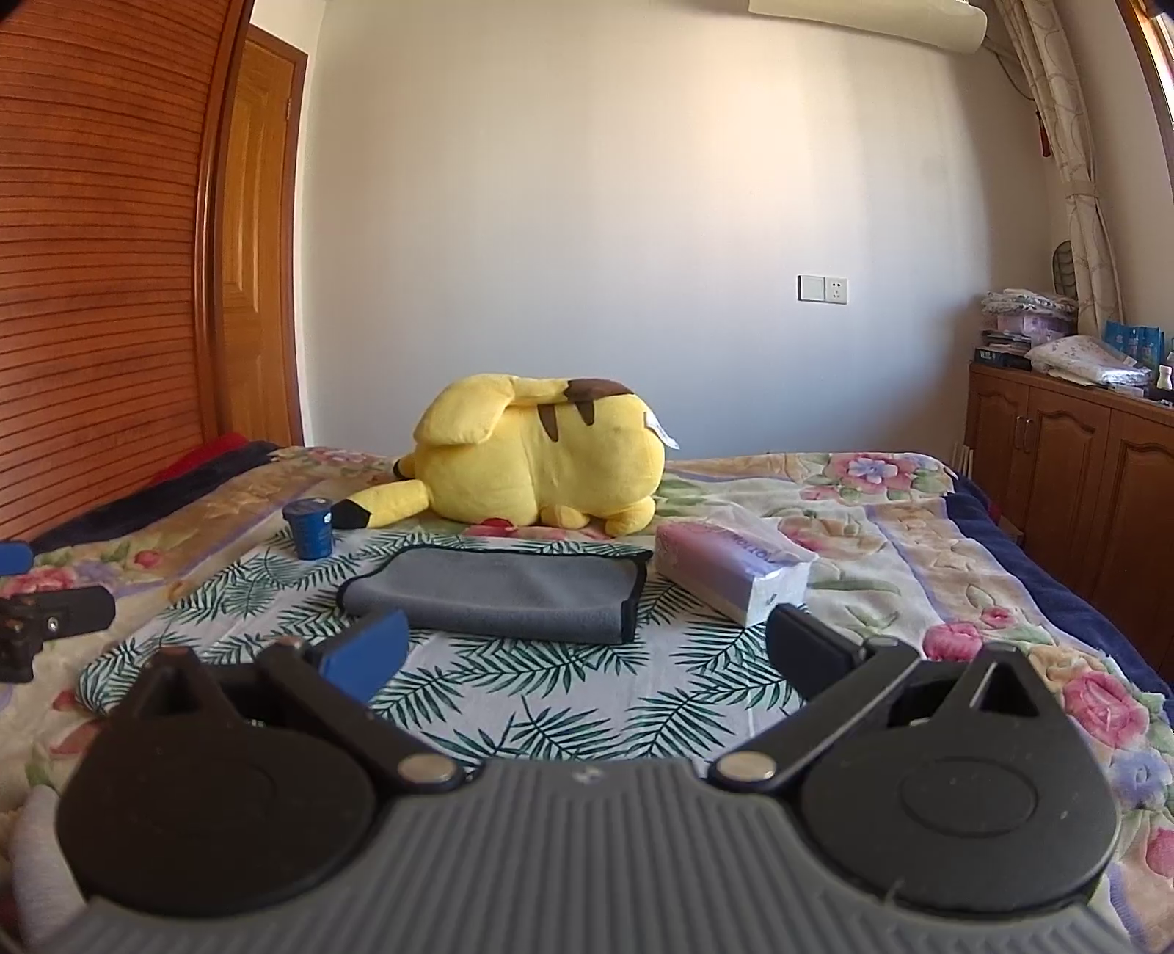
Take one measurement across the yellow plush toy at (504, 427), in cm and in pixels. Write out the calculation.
Real size ≈ 20.6 cm
Opposite edges: (503, 518), (506, 375)
Size in the image = √((506 − 503)² + (518 − 375)²) = 143 px
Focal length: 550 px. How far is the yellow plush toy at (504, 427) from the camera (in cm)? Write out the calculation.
Depth = focal length × real size / size in the image = 550 × 20.6 / 143 = 79.2 cm
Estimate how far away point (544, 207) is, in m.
1.57
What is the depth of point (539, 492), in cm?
76.0
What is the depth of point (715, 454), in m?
1.71
